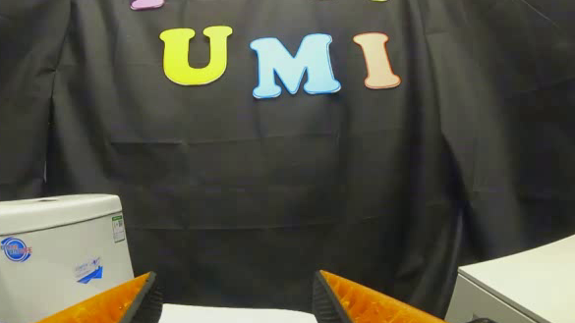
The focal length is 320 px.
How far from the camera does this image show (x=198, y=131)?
3.986 ft

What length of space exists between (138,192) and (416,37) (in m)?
1.458

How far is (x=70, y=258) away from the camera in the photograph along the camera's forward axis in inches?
17.56

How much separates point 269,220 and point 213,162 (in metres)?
0.329

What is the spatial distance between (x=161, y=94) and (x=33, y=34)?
74.1 centimetres

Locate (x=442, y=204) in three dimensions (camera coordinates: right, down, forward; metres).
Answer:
(0.591, 0.192, 1.113)

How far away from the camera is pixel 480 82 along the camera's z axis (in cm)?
102.0

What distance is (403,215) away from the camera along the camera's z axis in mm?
1215

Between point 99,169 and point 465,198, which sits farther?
point 99,169

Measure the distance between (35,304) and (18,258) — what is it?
0.092 metres

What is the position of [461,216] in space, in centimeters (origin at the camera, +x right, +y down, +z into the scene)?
(61.5, 22.7, 100.2)

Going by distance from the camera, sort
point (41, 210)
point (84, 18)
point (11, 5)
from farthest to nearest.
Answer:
point (84, 18), point (11, 5), point (41, 210)

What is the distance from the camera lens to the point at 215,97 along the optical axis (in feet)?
4.086

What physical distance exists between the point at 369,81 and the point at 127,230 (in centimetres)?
121.4

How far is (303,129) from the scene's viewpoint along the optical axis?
4.085ft

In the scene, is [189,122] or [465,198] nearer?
[465,198]

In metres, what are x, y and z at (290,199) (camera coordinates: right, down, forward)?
(0.013, 0.165, 1.196)

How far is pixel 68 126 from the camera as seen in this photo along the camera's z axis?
113.6cm

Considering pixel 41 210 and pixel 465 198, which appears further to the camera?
pixel 465 198

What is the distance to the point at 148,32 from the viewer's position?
1.267m

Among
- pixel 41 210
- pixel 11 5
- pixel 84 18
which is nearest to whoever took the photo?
pixel 41 210

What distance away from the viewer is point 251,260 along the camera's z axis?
1153 millimetres

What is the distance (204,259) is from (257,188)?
37.5 centimetres
